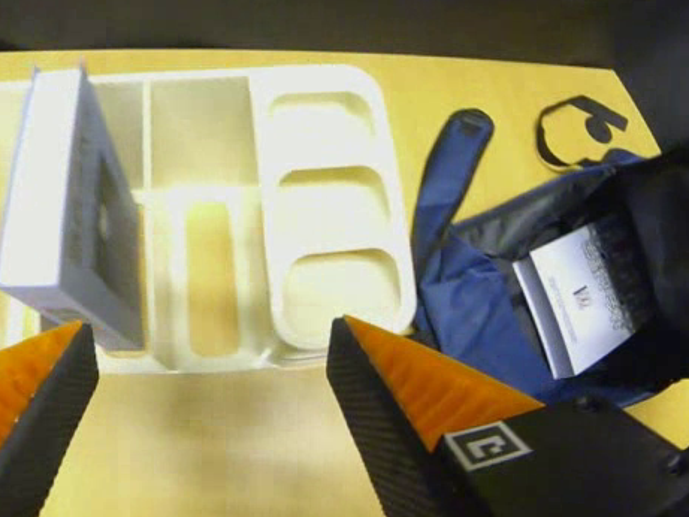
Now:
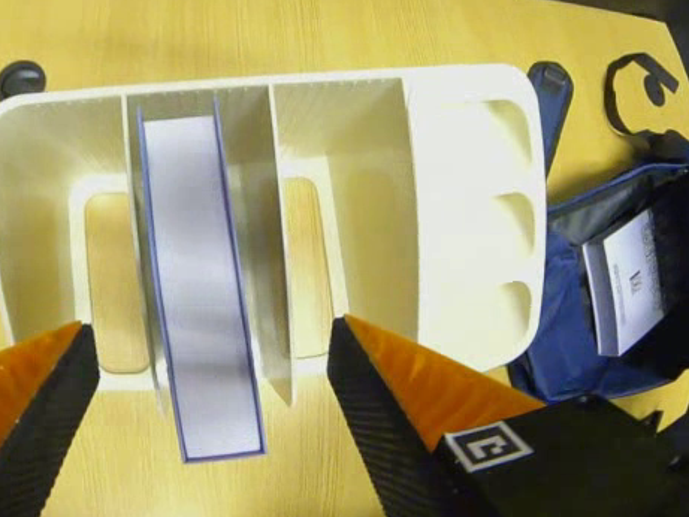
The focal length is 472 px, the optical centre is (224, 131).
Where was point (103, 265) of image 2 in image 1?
hidden
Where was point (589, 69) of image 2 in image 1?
[517, 113]
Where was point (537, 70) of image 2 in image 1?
[457, 117]
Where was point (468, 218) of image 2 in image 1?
[315, 185]
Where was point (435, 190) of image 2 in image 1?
[278, 158]
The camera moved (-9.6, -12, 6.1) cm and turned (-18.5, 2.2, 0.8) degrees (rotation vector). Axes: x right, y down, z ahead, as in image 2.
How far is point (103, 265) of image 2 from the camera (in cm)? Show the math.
In image 1: hidden, so can't triangulate
Estimated depth ~ 36.6 cm
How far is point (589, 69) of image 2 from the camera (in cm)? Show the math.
In image 1: (517, 113)
Lens distortion: too large to triangulate
Estimated depth ~ 48.1 cm
